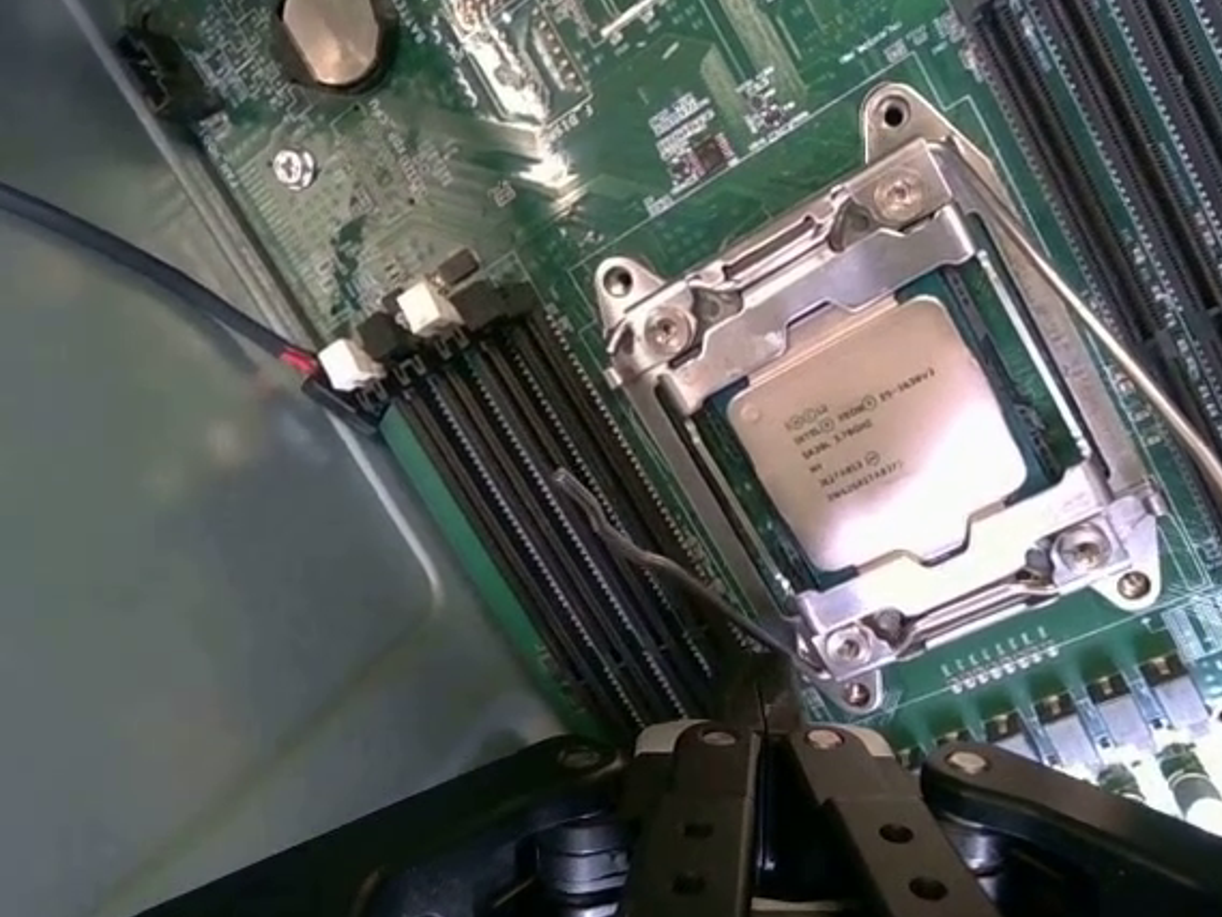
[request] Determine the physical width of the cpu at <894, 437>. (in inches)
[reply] 1.7 inches
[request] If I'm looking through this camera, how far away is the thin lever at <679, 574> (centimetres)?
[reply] 17.3 centimetres
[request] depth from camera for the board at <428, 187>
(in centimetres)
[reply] 16.5 centimetres
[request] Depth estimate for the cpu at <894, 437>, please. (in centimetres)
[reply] 15.0 centimetres
